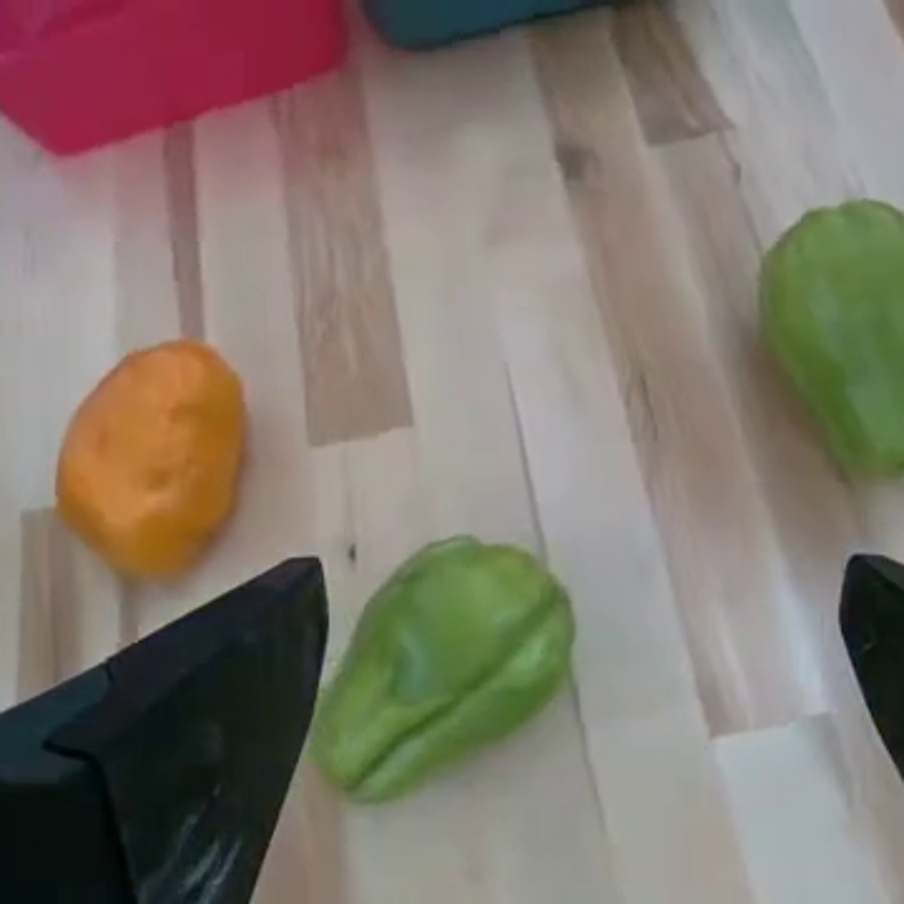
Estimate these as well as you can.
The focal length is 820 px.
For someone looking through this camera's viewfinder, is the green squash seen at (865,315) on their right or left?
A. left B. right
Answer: B
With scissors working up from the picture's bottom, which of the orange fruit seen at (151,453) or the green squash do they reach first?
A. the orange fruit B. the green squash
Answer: A
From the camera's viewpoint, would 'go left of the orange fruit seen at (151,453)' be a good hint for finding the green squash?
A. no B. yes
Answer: A
